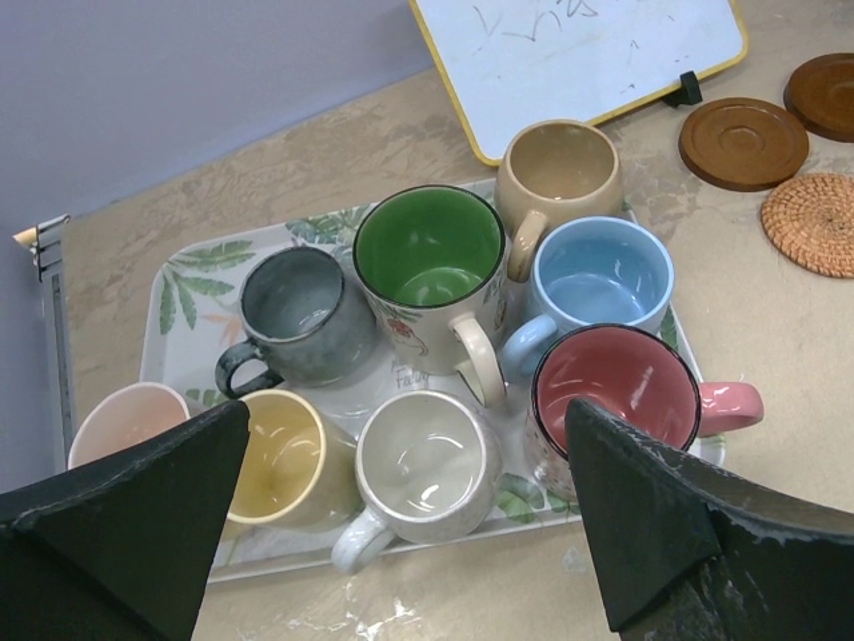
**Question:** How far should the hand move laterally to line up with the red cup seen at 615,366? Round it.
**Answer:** right by 5 inches

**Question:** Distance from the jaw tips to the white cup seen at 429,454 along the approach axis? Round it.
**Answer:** approximately 4 inches

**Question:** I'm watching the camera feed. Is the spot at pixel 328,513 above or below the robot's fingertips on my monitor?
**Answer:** below

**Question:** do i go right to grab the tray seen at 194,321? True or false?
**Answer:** false

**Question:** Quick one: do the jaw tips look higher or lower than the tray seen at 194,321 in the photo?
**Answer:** lower

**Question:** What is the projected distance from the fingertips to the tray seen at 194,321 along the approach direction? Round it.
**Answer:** approximately 10 inches

